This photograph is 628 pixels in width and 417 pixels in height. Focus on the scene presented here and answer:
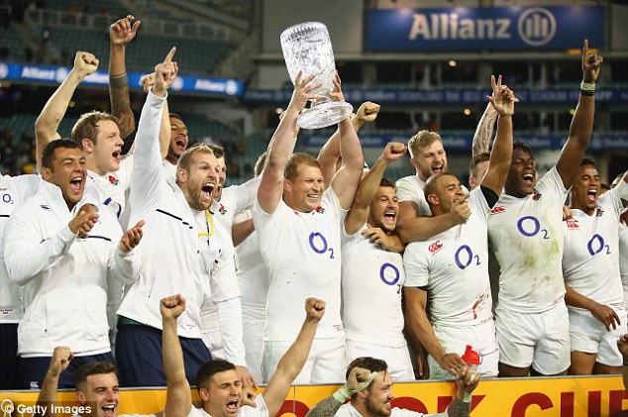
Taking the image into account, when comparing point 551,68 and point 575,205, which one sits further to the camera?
point 551,68

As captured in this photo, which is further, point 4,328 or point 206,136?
point 206,136

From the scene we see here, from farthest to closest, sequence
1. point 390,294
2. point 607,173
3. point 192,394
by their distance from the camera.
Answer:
point 607,173 > point 390,294 > point 192,394

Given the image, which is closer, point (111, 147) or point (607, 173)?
point (111, 147)

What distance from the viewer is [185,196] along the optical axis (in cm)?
1132

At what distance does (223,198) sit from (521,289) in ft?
7.25

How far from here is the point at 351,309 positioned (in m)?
12.5

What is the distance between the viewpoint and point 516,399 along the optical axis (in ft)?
38.8

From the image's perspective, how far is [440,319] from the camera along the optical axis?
41.5 ft

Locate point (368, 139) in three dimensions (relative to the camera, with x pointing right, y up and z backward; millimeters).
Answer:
(1838, 2318, -61875)

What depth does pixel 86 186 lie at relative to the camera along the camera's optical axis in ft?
37.2

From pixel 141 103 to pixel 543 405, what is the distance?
160 feet

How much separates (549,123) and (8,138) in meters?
20.2

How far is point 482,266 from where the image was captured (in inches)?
500

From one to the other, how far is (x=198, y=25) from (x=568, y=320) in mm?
52919

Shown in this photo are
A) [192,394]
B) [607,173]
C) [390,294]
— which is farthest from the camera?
[607,173]

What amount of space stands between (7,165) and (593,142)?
2053cm

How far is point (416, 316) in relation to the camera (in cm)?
1241

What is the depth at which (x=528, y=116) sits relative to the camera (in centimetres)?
6237

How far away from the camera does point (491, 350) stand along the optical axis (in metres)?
12.6

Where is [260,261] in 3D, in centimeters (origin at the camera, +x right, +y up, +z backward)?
(-38, -38, -1302)

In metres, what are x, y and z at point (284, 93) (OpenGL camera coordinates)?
(-0.98, 3.85, -62.06)

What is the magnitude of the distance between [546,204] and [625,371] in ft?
5.99
